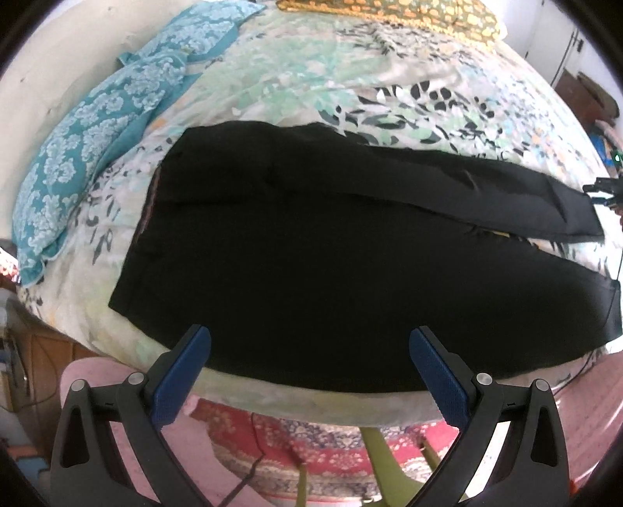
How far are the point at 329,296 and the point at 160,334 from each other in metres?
0.202

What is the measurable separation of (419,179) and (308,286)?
17.6 cm

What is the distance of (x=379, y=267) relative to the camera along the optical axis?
241 millimetres

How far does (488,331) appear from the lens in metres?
0.204

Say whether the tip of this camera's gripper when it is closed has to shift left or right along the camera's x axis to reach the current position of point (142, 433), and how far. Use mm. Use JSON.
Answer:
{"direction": "left", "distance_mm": 44}

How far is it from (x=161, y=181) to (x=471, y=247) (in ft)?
1.429

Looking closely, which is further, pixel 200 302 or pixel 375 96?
pixel 375 96

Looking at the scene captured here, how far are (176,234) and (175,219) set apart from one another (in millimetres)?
24

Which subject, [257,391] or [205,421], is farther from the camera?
[205,421]

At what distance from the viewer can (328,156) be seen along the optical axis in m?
0.257

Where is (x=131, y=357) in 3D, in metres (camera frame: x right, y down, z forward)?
(-0.230, 0.129, 0.231)

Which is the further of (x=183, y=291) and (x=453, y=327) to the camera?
(x=183, y=291)

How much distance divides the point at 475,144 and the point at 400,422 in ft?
1.453

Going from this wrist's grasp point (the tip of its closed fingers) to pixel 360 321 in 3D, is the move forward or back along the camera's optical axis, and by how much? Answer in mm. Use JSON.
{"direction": "forward", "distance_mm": 95}

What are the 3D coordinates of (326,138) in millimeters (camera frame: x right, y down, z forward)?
(22, -144, 263)

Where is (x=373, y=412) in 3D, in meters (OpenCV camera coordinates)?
(0.067, 0.157, 0.203)

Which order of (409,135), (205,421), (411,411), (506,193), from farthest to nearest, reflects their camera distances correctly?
(205,421) → (409,135) → (506,193) → (411,411)

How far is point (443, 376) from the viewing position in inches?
2.86

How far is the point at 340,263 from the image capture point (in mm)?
246

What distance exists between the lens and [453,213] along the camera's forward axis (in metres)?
0.246

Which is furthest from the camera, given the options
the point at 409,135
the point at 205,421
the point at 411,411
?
the point at 205,421

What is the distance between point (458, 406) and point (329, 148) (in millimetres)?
268

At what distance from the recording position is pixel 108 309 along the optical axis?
25.2cm

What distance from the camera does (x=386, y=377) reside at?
0.672ft

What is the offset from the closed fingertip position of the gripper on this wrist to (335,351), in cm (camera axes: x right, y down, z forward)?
(2.7, 5.5, 8.8)

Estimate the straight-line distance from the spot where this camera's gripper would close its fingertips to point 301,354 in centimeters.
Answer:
10.7

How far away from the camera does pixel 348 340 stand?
0.220 metres
